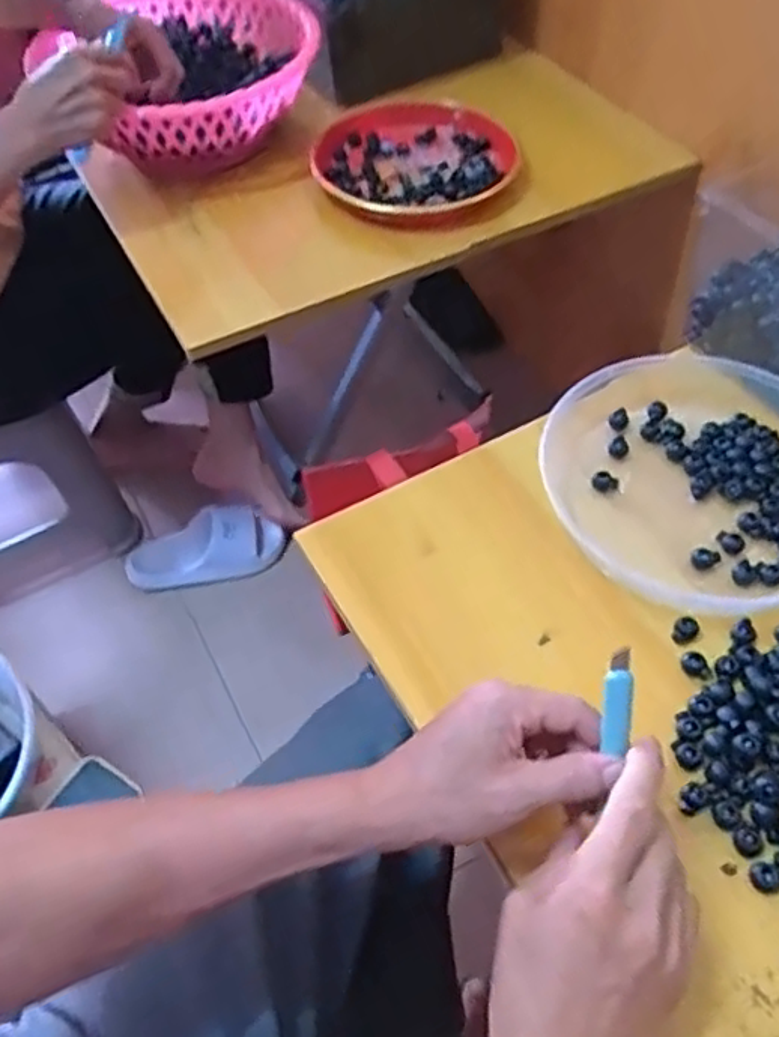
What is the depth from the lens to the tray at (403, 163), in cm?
91.7
